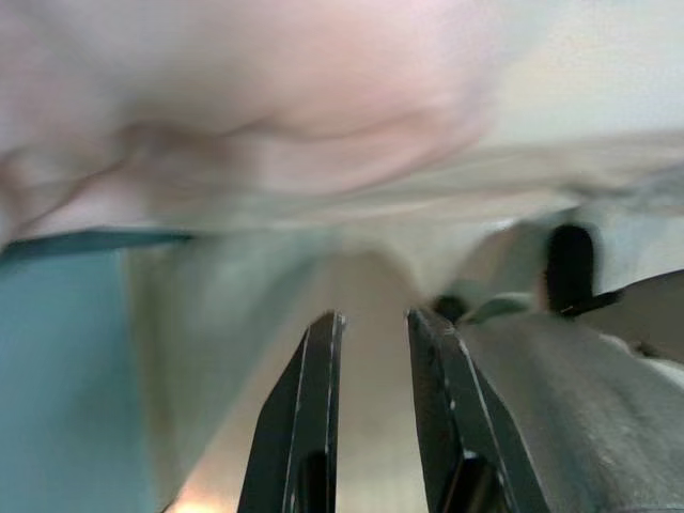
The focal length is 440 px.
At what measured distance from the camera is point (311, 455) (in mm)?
67

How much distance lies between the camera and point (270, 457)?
67 millimetres

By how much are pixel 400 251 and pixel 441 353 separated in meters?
0.589

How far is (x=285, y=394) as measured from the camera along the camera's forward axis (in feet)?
0.253

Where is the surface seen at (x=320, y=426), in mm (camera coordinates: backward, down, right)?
(-70, 28, -4)

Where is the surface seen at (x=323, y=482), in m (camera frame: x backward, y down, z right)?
(-0.067, 0.035, -0.003)

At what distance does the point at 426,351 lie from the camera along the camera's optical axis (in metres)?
0.089

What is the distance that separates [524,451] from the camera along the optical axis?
2.58 inches

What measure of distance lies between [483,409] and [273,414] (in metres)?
0.035

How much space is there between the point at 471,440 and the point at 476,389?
0.034 feet

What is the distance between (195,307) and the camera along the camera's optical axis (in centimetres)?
84.0

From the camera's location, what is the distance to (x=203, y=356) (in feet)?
2.779

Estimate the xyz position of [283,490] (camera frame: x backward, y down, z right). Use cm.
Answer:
(-6.4, 3.5, -0.9)

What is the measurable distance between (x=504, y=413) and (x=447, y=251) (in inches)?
23.73

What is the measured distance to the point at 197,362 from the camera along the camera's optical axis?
0.849 m

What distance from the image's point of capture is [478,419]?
70mm

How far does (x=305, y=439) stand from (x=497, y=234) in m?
0.631

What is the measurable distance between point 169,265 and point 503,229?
605 millimetres
